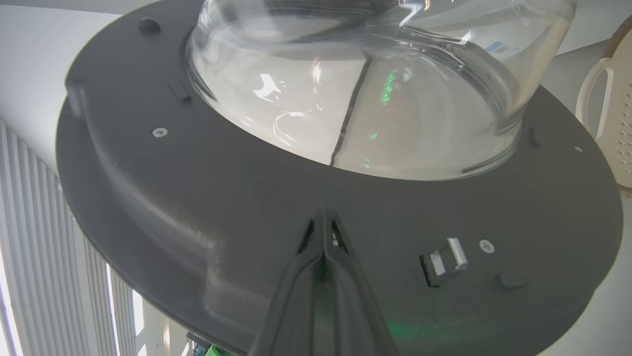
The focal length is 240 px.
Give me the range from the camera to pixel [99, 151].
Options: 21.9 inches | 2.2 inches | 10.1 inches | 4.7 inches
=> 4.7 inches
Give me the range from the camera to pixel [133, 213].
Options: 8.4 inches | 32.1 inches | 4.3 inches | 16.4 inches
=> 4.3 inches
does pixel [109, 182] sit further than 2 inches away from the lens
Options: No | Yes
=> Yes
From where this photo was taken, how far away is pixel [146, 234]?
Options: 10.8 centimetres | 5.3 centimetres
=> 10.8 centimetres
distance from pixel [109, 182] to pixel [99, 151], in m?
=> 0.018 metres.
